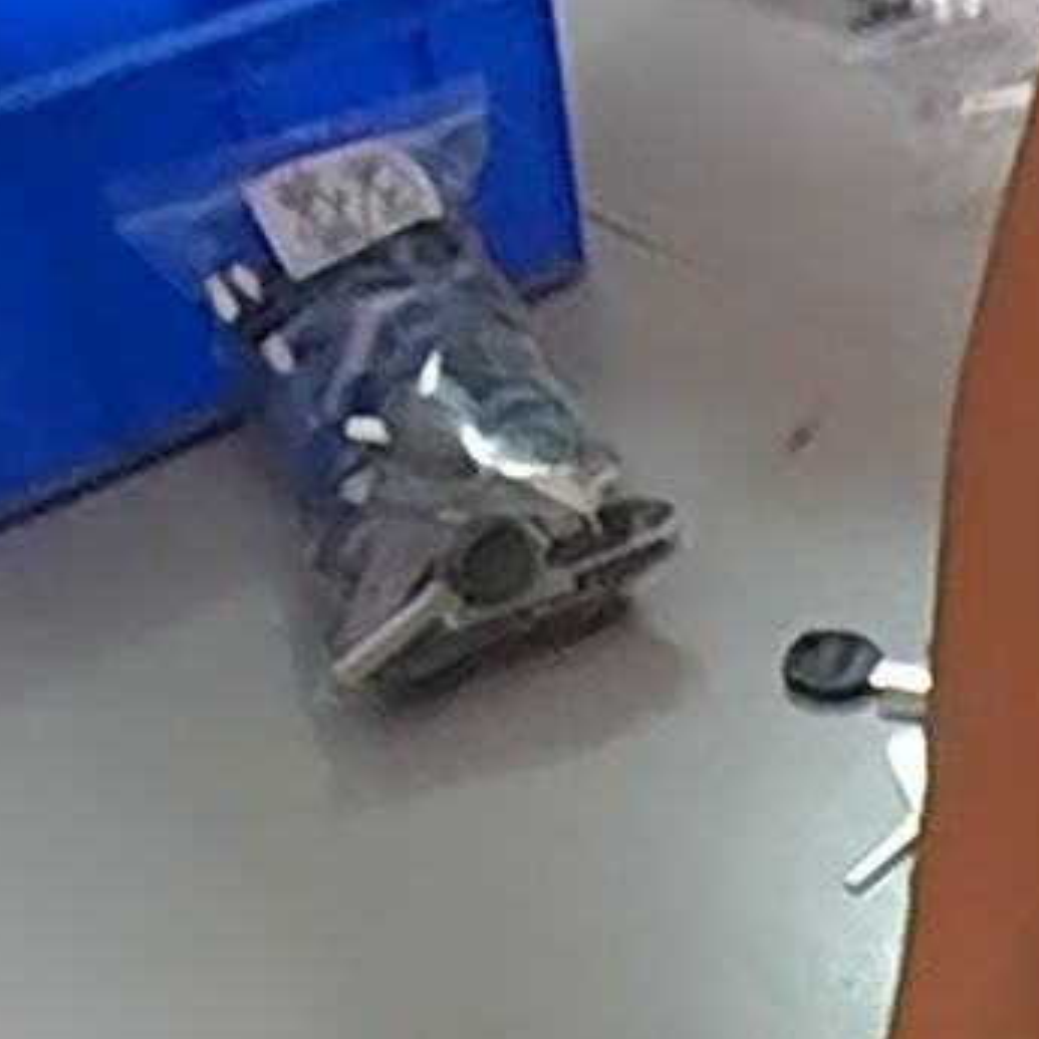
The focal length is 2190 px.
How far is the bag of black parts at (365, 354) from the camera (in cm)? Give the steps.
Edges: (289, 130), (528, 641)
Actual size ≈ 18.4 cm
Size in pixels = √((528 − 289)² + (641 − 130)²) = 564 px
Depth = focal length × actual size ÷ size in pixels = 2190 × 18.4 ÷ 564 = 71.4 cm
